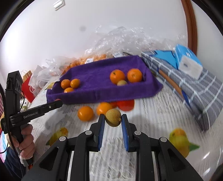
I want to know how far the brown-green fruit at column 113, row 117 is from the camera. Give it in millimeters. 111 millimeters
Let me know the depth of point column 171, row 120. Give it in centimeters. 13.6 centimeters
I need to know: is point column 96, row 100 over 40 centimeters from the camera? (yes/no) no
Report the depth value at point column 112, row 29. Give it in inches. 15.1 inches
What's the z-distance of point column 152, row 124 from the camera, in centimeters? 14.4 centimeters
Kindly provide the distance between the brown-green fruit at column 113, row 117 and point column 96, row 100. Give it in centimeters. 11.0 centimeters
